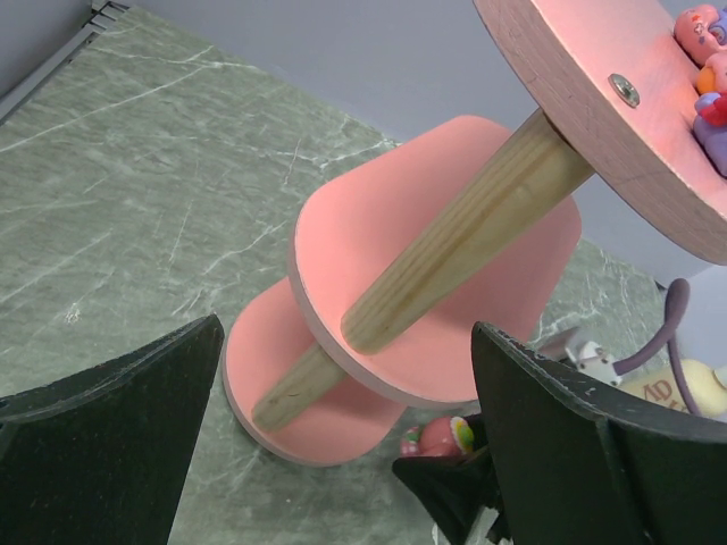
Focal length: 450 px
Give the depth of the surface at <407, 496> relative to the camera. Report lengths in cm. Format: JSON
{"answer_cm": 42.0}
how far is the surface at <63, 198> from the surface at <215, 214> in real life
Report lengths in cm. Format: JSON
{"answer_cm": 14.2}
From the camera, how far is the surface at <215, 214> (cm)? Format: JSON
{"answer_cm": 49.3}
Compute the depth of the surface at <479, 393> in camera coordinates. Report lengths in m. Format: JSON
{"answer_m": 0.135}
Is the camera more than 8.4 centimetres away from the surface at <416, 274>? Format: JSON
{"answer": true}
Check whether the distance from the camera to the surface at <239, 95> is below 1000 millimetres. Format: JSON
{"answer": true}
